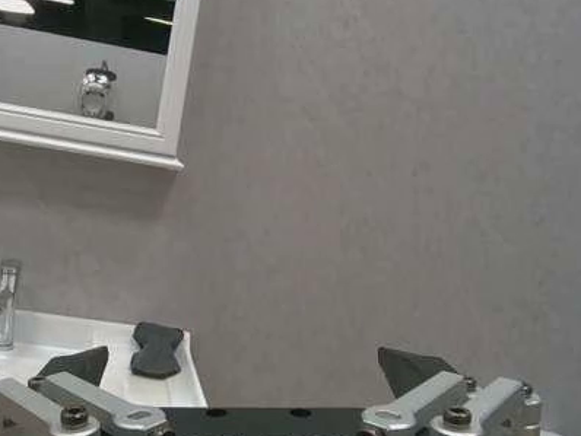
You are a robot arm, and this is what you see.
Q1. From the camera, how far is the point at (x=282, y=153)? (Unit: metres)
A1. roughly 1.32 m

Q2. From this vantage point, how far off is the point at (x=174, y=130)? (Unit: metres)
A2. roughly 1.16 m

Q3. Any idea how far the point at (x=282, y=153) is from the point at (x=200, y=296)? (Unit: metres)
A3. roughly 0.38 m

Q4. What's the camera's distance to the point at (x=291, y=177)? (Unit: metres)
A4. roughly 1.33 m

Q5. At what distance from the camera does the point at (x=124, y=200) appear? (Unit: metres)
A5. roughly 1.25 m

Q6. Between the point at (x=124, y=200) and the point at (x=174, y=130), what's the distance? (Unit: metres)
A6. roughly 0.21 m

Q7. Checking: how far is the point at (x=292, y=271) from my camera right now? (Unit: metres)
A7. roughly 1.34 m

